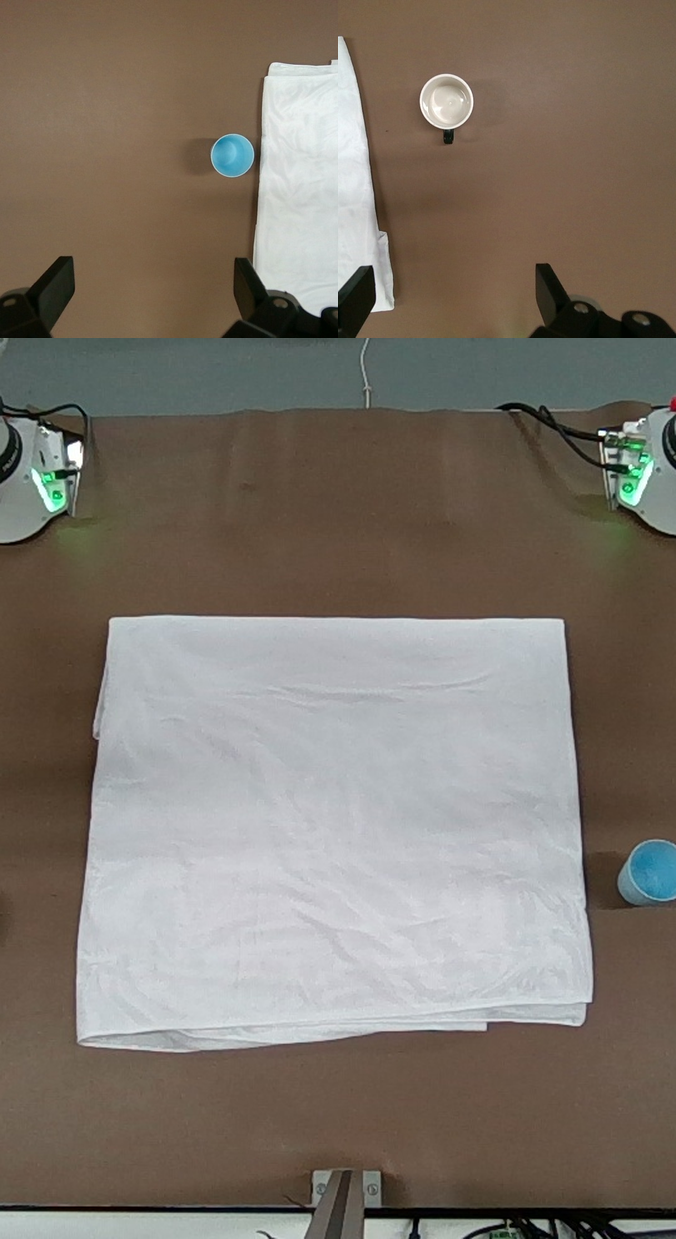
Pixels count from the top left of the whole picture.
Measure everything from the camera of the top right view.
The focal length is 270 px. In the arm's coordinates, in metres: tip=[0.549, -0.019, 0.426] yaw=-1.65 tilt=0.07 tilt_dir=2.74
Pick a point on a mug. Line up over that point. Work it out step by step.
Mug: pixel (446, 102)
Spot straight below the gripper: (470, 163)
Error right in the image ≈ -0.046 m
Error up in the image ≈ 0.125 m
Image right, in the arm's axes = (cos(yaw), sin(yaw)) = (cos(-1.65), sin(-1.65)) = (-0.079, -0.997)
Image up, in the arm's axes = (-sin(yaw), cos(yaw)) = (0.997, -0.079)
Move = error right * image right + error up * image up = -0.046 * (-0.079, -0.997) + 0.125 * (0.997, -0.079) = (0.128, 0.036) m
Target = tip + move = (0.549, -0.019) + (0.128, 0.036) = (0.677, 0.017) m
Length of the move = sqrt(0.128^2 + 0.036^2) = 0.133 m
Lined up before moving (within 0.02 m)? 0.133 >= 0.02, so no
